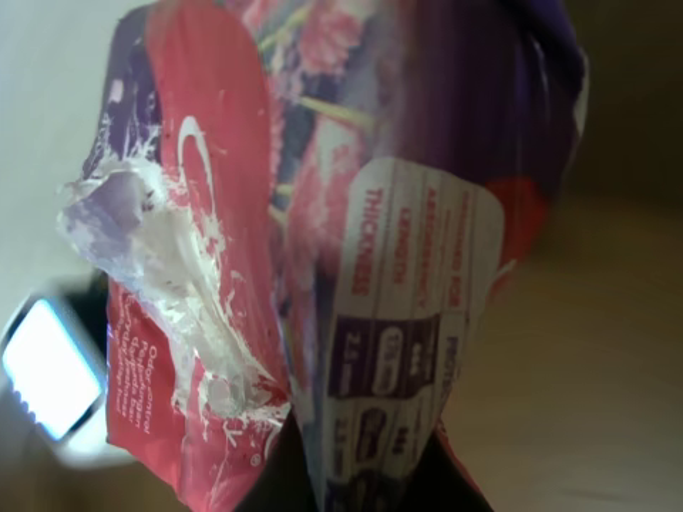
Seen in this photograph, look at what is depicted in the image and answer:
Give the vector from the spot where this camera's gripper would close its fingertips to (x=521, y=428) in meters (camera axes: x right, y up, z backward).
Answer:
(0.074, -0.037, -0.095)

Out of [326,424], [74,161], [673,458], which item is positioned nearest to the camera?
[326,424]

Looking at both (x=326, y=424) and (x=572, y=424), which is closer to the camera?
(x=326, y=424)

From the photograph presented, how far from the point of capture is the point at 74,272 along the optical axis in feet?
1.303

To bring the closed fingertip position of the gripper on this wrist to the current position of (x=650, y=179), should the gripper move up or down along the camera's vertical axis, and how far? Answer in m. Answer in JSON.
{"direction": "up", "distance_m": 0.062}

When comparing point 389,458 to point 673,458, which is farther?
point 673,458

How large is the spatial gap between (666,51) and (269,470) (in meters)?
0.189

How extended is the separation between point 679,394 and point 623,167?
0.271 feet

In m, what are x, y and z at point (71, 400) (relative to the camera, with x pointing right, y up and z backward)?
(-0.174, -0.093, -0.297)

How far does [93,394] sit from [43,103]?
0.576 feet

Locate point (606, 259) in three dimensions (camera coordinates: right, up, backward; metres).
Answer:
(0.100, -0.001, -0.172)

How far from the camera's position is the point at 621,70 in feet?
0.558

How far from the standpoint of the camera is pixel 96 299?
0.343m

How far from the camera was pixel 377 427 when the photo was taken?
0.061 m

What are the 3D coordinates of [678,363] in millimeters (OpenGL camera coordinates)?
(117, -37, -158)

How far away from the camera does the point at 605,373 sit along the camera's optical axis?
17.1cm

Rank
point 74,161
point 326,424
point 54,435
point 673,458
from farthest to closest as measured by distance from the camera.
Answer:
point 54,435 → point 74,161 → point 673,458 → point 326,424

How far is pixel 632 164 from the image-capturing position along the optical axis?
167mm

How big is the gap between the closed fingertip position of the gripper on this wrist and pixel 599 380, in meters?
0.125

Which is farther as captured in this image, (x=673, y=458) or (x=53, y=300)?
(x=53, y=300)

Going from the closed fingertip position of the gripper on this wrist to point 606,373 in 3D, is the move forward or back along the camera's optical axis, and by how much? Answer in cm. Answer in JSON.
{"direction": "forward", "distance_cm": 7.6}

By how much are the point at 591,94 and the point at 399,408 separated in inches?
6.62

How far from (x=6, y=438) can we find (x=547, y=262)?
0.636 meters

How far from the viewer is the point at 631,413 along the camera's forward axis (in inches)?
6.54

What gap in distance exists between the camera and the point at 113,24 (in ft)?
0.722

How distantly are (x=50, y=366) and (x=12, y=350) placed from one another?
3.8 centimetres

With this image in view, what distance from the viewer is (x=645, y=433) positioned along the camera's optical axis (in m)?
0.164
